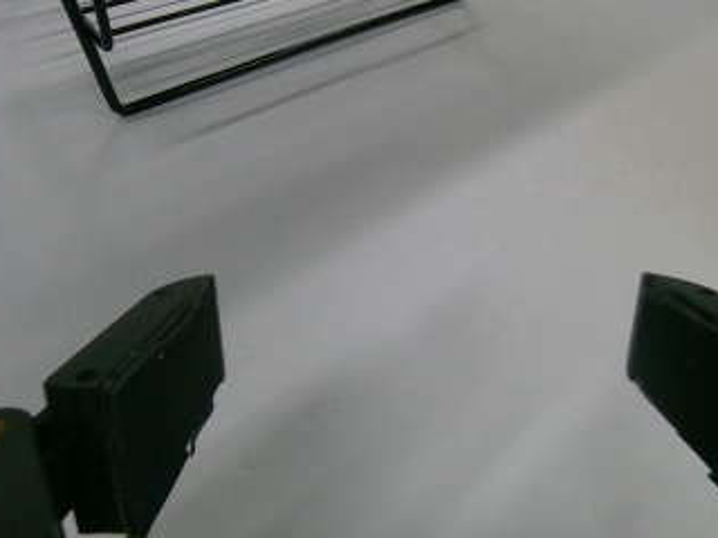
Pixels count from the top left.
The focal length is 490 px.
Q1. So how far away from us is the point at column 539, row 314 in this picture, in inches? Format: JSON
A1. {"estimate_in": 6.1}

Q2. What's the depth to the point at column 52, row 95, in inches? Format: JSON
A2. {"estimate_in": 7.7}

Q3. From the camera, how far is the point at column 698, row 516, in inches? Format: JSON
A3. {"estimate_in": 4.8}

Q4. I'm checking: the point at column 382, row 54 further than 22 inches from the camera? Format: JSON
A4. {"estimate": false}

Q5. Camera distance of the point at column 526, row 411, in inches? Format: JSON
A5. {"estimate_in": 5.3}

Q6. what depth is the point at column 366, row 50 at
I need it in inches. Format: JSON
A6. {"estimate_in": 9.1}

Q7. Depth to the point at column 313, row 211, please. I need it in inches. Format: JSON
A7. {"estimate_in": 6.7}

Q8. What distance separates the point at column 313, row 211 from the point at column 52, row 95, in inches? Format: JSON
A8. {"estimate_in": 4.7}

